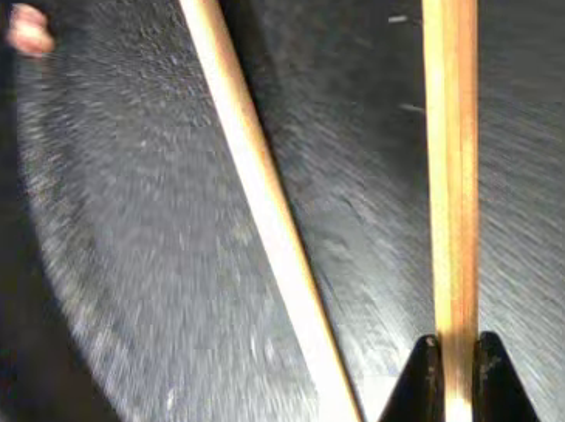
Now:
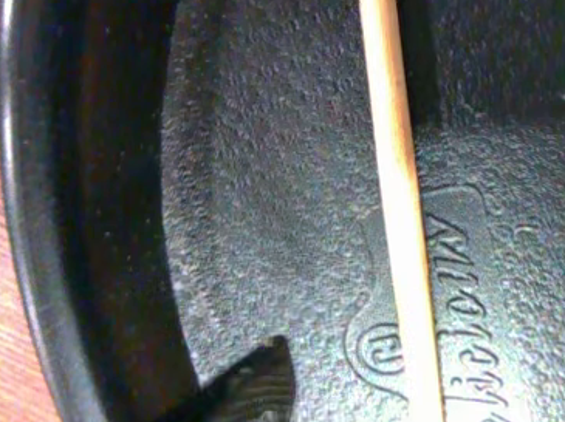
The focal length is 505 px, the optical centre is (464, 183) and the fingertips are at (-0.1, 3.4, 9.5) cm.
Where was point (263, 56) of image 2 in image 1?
[117, 106]
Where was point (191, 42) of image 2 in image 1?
[40, 102]
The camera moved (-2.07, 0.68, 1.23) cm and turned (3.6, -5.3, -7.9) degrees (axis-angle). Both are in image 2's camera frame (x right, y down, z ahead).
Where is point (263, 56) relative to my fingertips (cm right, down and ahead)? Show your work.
In image 1: (117, 106)
Lens distortion: small
With the camera's turn undone = (117, 106) rotated by (-3.6, 5.3, 7.9) degrees = (195, 101)
Parallax in x = 195 - 263 = -68 px
Pixels from centre = 195 - 464 = -269 px
Depth = (focal length * move right - pixels from centre * move ahead) / parallax = (505 * (-2.07) - (-269) * 1.23) / (-68) = (-1045.35 - (-330.87)) / (-68) = -714.48 / (-68) = 10.5 cm
Right of the camera = (x - centre x) * depth / focal length = (263 - 464) * 10.5 / 505 = -4.2 cm
Down from the camera = (y - centre y) * depth / focal length = (56 - 183) * 10.5 / 505 = -2.6 cm
From the fingertips = (right, down, depth) - fingertips = (-4.2, -2.6, 10.5) - (-0.1, 3.4, 9.5) = (-4.1, -6.0, 1.0) cm
Between the fingers? no
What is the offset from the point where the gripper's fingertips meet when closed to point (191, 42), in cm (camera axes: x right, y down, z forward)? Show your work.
In image 1: (40, 102)
Lens distortion: small
With the camera's turn undone = (40, 102) rotated by (-3.6, 5.3, 7.9) degrees = (129, 89)
Parallax in x = 129 - 191 = -62 px
Pixels from centre = 129 - 464 = -335 px
Depth = (focal length * move right - pixels from centre * move ahead) / parallax = (505 * (-2.07) - (-335) * 1.23) / (-62) = (-1045.35 - (-412.05)) / (-62) = -633.3 / (-62) = 10.2 cm
Right of the camera = (x - centre x) * depth / focal length = (191 - 464) * 10.2 / 505 = -5.5 cm
Down from the camera = (y - centre y) * depth / focal length = (42 - 183) * 10.2 / 505 = -2.8 cm
From the fingertips = (right, down, depth) - fingertips = (-5.5, -2.8, 10.2) - (-0.1, 3.4, 9.5) = (-5.4, -6.2, 0.7) cm
Between the fingers? no
